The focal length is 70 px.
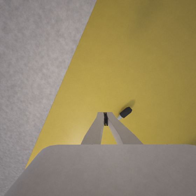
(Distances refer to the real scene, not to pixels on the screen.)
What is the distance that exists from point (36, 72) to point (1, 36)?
2.006 ft

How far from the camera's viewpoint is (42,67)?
1.08m

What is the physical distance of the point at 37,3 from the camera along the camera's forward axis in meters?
0.89

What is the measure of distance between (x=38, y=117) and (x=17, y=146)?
2.943 feet

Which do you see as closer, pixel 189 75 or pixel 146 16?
pixel 146 16

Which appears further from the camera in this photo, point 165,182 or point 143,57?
point 143,57

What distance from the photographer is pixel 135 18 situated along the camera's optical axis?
15.7cm

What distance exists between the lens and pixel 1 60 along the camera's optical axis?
1090 millimetres

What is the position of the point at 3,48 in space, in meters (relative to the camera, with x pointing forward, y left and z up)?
(1.045, 1.320, 0.693)

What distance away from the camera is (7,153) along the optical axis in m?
1.58

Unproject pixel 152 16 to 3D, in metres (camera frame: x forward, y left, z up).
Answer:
(0.155, -0.114, 0.168)

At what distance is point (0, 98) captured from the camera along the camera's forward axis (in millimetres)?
1253

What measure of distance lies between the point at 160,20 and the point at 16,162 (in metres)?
2.90

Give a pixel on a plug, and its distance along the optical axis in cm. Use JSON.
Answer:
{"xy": [124, 113], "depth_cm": 19.6}

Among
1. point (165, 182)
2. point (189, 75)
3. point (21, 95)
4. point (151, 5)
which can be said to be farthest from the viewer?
point (21, 95)

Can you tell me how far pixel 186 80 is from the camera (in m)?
0.18

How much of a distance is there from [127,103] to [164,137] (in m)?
0.16

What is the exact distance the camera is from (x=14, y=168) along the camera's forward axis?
169.4 cm
